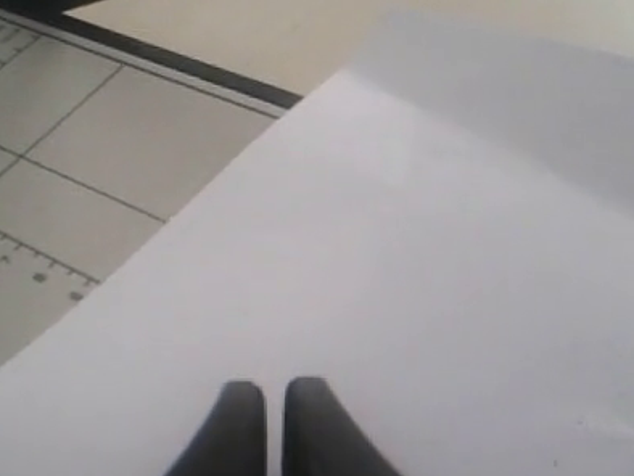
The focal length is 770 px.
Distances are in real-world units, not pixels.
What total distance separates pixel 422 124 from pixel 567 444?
80mm

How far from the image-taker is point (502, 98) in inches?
7.35

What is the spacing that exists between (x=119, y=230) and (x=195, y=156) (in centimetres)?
2.7

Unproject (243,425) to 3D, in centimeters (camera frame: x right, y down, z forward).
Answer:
(-0.9, 2.4, 9.7)

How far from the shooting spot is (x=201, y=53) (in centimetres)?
27.0

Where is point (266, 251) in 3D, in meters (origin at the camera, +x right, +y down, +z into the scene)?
(-0.010, 0.003, 0.158)

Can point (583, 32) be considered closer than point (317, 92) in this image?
No

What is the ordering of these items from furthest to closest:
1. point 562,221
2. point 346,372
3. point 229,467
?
point 562,221, point 346,372, point 229,467

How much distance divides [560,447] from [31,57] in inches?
6.51

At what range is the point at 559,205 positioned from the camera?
16.3 cm

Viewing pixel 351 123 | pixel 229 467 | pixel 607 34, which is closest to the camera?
pixel 229 467

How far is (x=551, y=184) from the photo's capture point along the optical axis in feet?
0.547

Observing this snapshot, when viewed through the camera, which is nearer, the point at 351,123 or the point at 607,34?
the point at 351,123

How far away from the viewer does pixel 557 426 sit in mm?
131

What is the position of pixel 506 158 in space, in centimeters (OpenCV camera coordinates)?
(4.1, -1.7, 17.2)

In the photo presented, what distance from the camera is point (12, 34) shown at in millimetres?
216

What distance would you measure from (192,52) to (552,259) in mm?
163

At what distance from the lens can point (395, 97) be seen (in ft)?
0.612

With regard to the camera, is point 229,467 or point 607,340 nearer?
point 229,467

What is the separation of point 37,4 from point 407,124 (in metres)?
0.117

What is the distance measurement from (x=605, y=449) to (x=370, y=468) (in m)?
0.056

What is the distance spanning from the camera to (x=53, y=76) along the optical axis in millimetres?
204

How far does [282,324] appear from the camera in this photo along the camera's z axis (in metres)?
0.147
